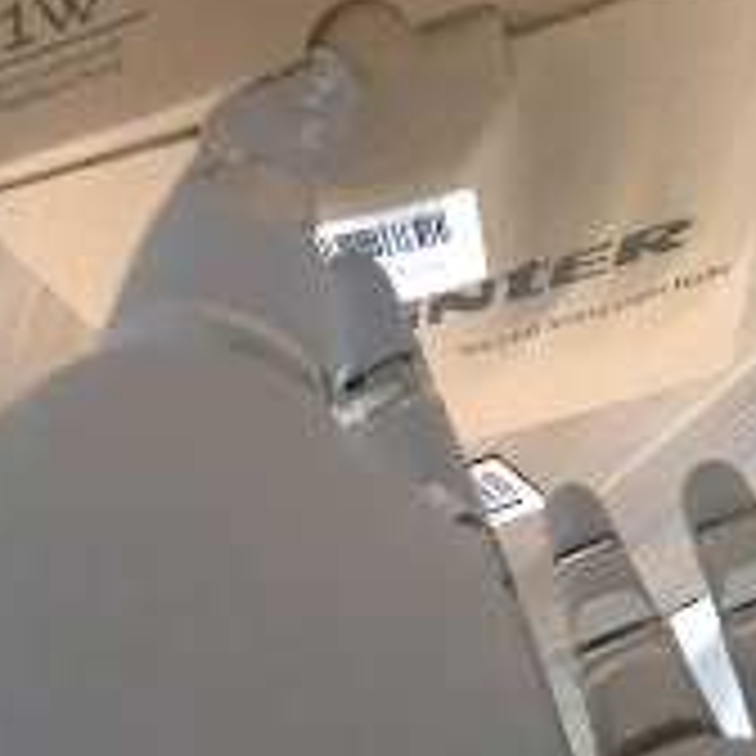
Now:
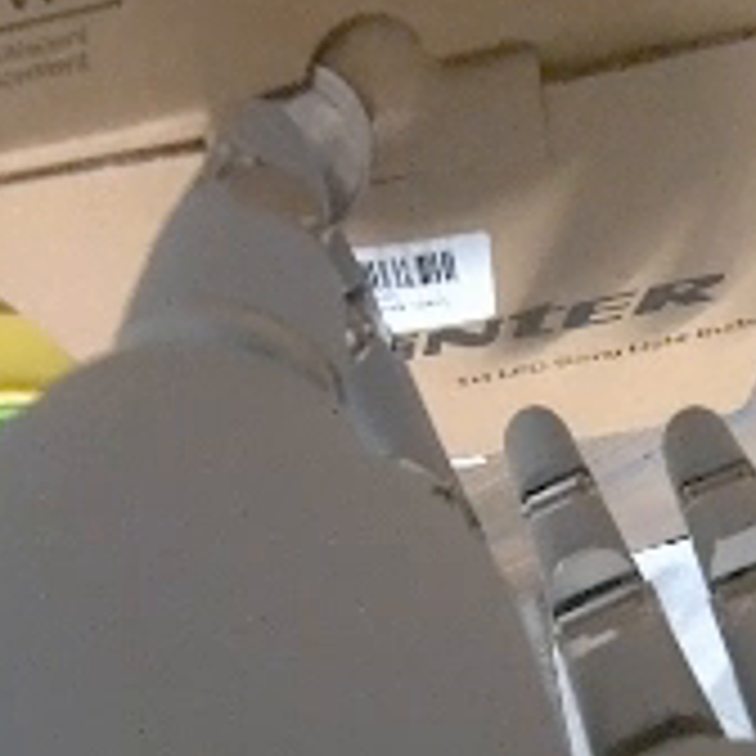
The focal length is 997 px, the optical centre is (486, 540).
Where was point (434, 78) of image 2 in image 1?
[413, 43]
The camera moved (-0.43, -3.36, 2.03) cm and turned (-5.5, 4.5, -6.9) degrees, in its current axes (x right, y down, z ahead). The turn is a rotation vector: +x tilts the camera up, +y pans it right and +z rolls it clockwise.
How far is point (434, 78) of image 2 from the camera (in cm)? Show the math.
In image 1: (413, 43)
Lens distortion: small, but non-square pixels can throw off triangulation
Estimated depth ≈ 12.7 cm
